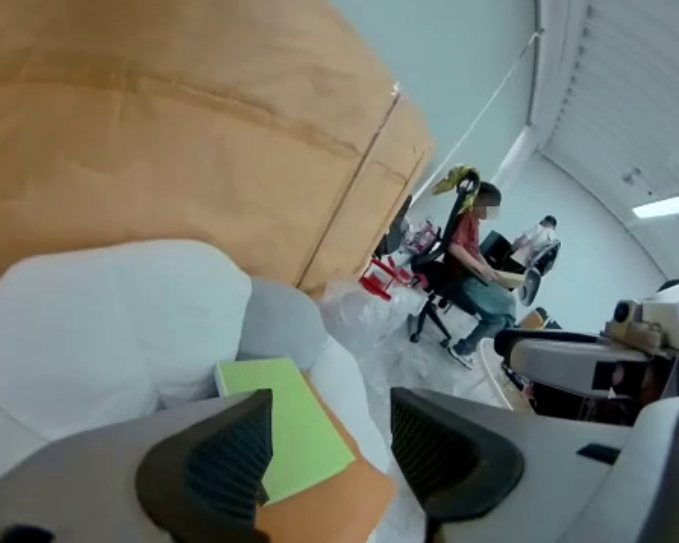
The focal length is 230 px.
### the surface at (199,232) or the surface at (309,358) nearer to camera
The surface at (199,232).

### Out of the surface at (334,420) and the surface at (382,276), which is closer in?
The surface at (334,420) is closer.

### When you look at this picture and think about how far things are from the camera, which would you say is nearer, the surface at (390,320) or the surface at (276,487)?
The surface at (276,487) is in front.

